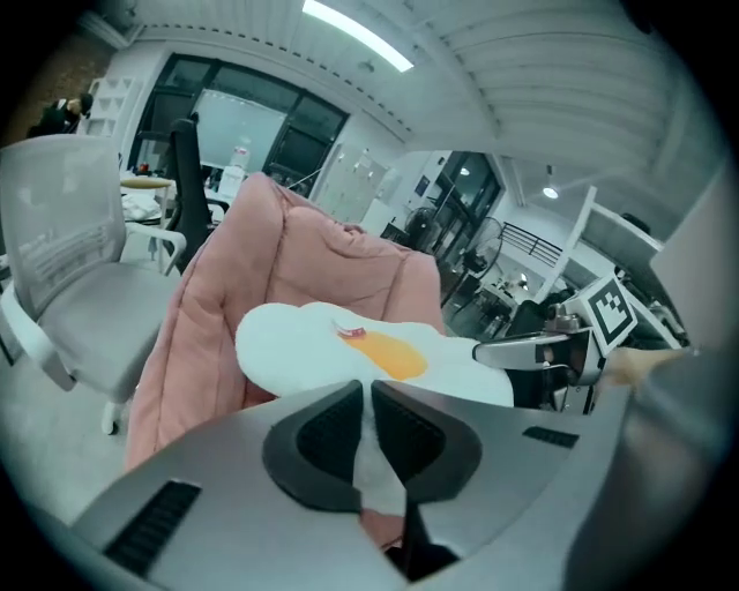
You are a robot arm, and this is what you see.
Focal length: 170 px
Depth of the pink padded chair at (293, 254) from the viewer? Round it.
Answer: 40cm
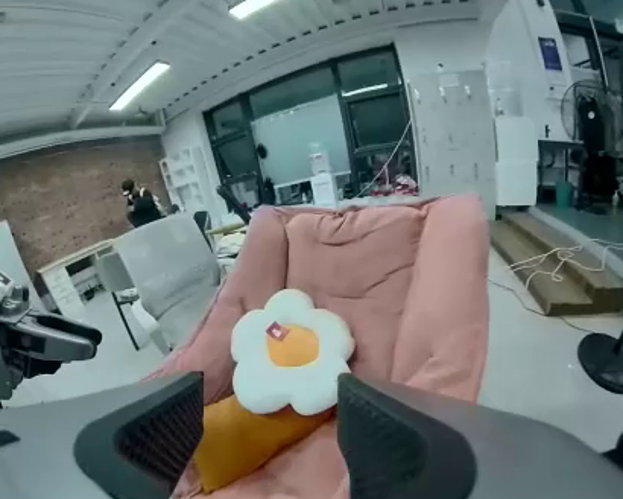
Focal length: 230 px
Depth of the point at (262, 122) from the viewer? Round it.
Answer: 371cm
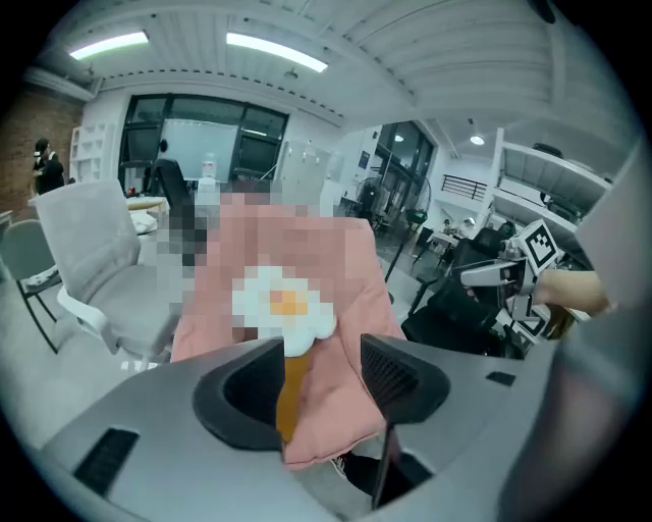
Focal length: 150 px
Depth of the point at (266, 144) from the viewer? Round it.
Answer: 272cm
